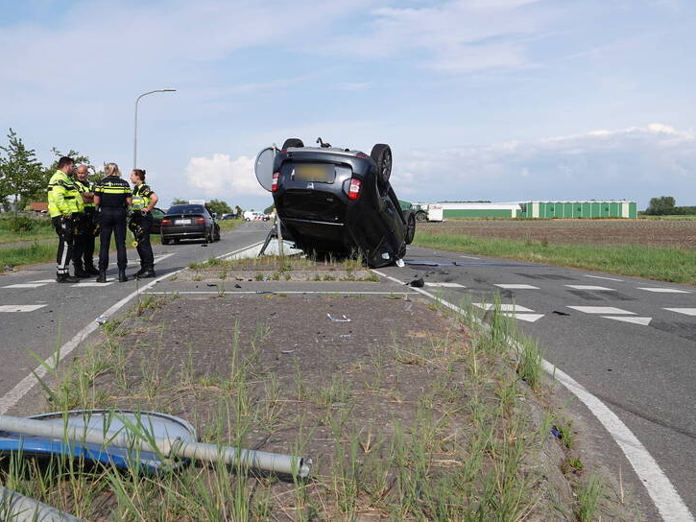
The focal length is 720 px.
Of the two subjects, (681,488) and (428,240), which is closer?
(681,488)

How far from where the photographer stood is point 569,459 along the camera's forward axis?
3.55 metres

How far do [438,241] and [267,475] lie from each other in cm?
3100

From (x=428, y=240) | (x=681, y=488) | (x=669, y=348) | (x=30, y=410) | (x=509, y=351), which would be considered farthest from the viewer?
(x=428, y=240)

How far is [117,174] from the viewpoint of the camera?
473 inches

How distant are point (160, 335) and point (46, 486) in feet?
11.7

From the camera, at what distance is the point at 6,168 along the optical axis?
5133 cm

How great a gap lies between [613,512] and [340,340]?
11.2ft

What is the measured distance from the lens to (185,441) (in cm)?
279

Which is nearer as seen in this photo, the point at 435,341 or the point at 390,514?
the point at 390,514

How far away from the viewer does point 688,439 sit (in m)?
4.09

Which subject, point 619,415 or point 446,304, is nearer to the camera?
point 619,415

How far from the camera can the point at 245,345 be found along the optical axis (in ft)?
19.1

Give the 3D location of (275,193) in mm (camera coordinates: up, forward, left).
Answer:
(1204, 12765, 1300)

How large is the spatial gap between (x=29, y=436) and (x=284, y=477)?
107cm

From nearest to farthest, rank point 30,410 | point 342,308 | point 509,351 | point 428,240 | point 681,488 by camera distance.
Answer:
1. point 681,488
2. point 30,410
3. point 509,351
4. point 342,308
5. point 428,240

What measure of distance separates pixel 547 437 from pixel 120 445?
6.72 feet

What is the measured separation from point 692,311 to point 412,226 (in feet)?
26.6

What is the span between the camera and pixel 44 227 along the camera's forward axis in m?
42.3

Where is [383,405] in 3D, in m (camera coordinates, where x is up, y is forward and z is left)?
(-0.80, 4.05, -0.19)

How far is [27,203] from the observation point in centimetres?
5867

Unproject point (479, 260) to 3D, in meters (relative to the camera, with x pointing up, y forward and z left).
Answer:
(0.02, 20.36, -3.64)

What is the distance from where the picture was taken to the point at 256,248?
24768 mm
